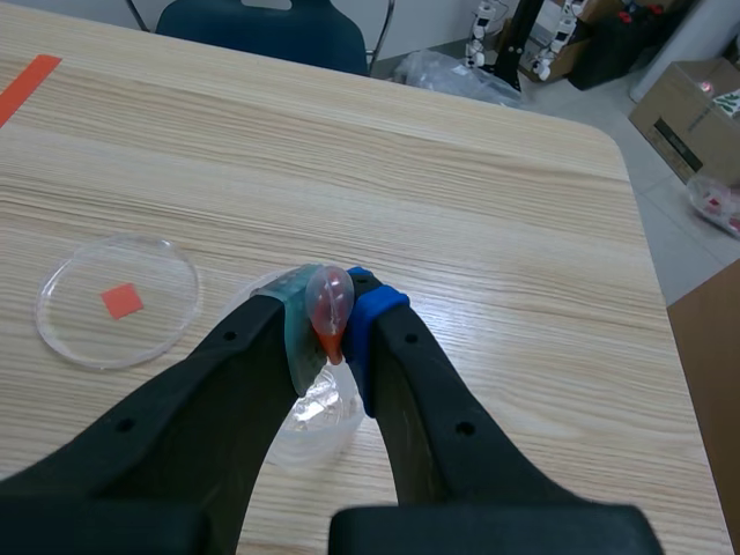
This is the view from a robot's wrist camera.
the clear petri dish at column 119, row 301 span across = 9.4 cm
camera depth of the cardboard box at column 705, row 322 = 64.9 cm
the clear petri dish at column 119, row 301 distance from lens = 28.1 cm
